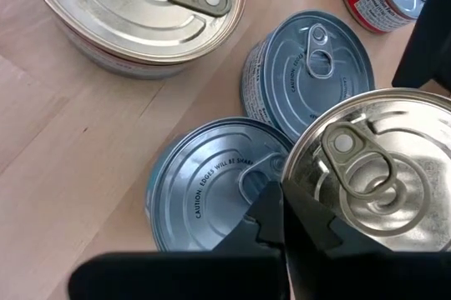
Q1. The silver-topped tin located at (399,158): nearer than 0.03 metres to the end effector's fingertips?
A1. no

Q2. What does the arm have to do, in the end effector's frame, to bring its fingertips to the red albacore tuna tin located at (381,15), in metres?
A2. right: 0.092 metres, up: 0.080 metres, forward: 0.141 metres

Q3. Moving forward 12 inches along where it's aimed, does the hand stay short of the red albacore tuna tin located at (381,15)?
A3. no

